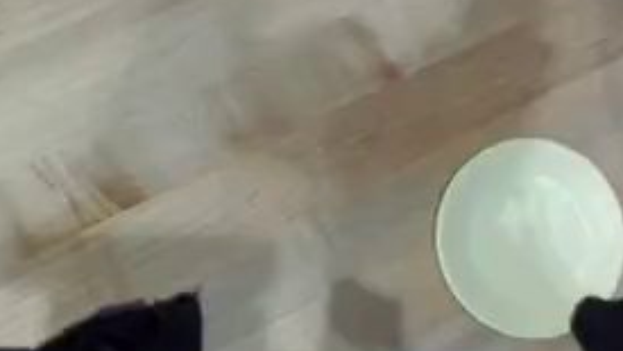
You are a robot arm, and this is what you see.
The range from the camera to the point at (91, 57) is 45.1 centimeters.
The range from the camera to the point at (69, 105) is 44.3 centimeters.
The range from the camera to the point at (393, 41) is 49.8 centimeters.
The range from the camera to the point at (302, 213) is 46.7 centimeters.
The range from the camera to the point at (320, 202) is 47.1 centimeters.
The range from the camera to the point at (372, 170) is 48.2 centimeters.
